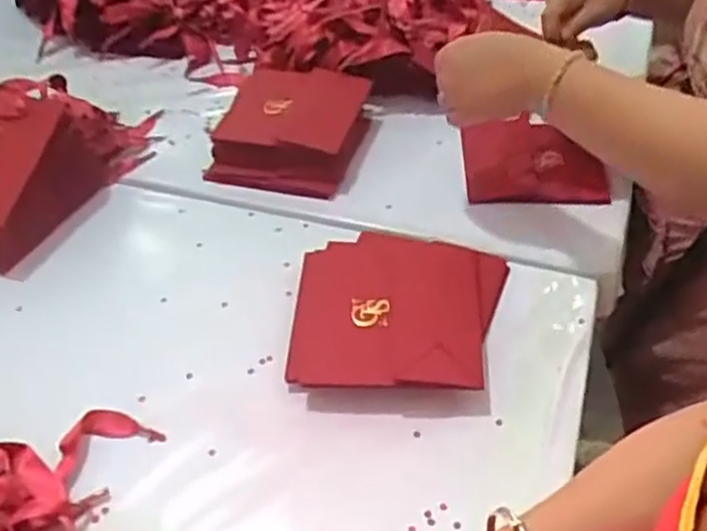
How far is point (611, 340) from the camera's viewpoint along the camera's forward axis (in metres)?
0.809

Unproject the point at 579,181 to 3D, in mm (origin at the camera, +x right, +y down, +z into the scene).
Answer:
(233, -87, 757)

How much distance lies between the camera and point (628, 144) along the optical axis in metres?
0.562

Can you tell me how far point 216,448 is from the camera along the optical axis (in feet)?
1.791

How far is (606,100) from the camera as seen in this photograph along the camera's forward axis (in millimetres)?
570

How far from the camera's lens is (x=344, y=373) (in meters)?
0.558

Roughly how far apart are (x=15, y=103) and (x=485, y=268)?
46.0 centimetres

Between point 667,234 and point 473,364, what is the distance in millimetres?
298

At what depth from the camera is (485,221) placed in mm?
706

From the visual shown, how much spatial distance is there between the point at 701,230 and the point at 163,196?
1.773 feet

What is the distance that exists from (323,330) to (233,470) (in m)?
0.130

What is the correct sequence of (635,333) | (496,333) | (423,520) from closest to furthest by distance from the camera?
1. (423,520)
2. (496,333)
3. (635,333)

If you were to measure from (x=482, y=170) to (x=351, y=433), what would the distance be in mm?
368

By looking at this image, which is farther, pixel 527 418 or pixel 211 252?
pixel 211 252

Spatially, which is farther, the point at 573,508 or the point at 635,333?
the point at 635,333

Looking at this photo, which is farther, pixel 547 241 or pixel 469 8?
pixel 469 8

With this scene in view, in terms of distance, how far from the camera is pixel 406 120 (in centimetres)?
87.0

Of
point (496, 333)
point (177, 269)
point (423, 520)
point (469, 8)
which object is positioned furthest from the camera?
point (469, 8)

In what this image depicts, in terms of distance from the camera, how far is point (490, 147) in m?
0.774

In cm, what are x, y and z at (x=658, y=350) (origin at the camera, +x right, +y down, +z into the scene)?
(32.3, 9.0, 77.8)

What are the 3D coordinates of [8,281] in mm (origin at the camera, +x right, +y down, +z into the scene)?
(-317, 15, 674)

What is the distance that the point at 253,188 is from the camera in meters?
0.761

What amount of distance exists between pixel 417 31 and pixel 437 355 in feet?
1.564
